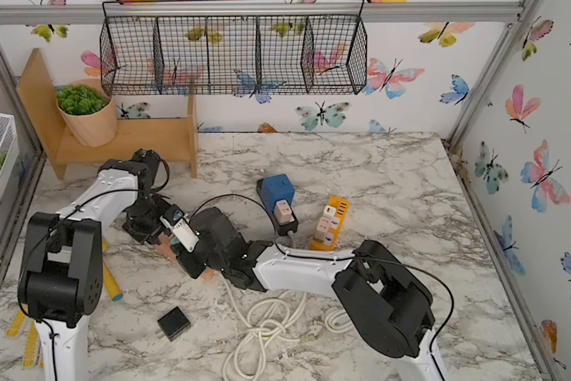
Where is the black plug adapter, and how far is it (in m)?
(172, 323), 0.884 m
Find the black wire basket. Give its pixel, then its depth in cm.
(320, 45), 100.1 cm
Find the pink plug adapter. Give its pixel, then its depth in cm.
(283, 214), 99.0 cm
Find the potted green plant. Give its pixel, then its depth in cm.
(87, 108), 103.1 cm
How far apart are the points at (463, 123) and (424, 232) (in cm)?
35.7
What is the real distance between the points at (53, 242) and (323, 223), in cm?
58.6
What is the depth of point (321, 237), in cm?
98.0
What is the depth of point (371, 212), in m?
1.086
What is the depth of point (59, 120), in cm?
106.1
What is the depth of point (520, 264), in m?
1.008
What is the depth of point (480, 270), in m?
0.984
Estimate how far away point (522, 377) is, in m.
0.838
